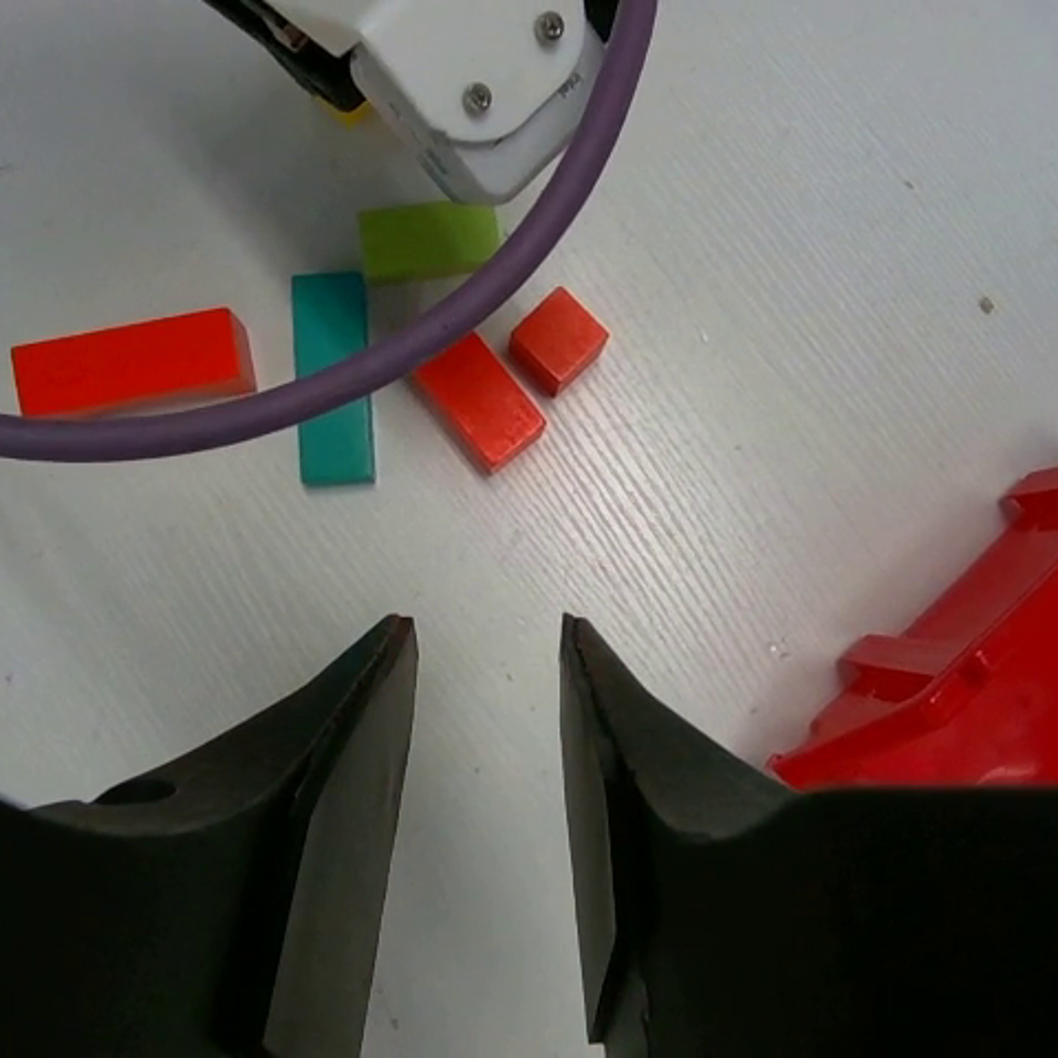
Suppose the image were accidentally flipped horizontally. Would the red block at <181, 358> then show up to the left or right of the small red cube at <558, 340>?
=> right
If you stuck a marker halfway between the teal bar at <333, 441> and the small red cube at <558, 340>, which side of the marker would the teal bar be on, left or right?
=> left
